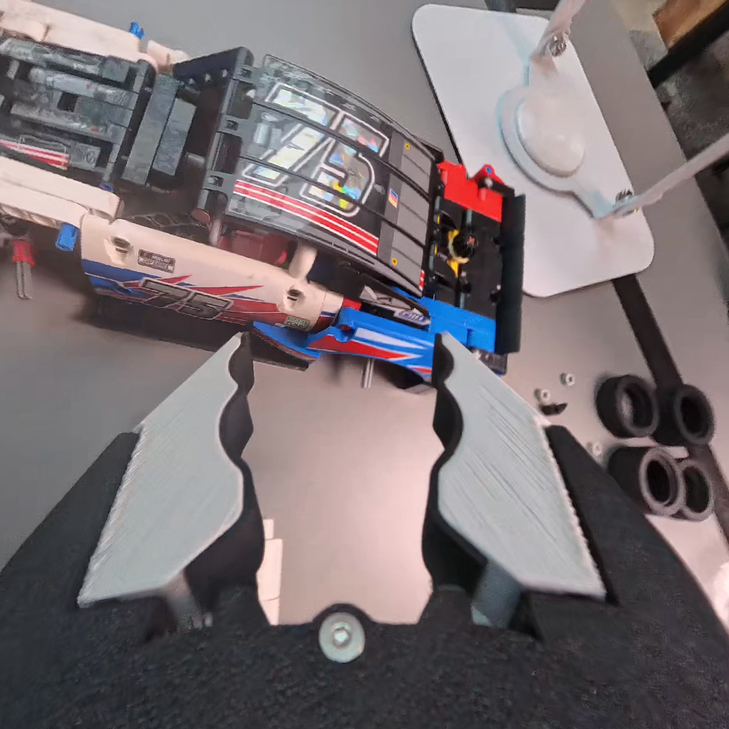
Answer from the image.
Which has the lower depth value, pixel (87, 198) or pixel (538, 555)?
pixel (538, 555)
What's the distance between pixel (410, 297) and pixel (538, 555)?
4.9 inches
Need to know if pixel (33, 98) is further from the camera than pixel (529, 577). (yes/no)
yes
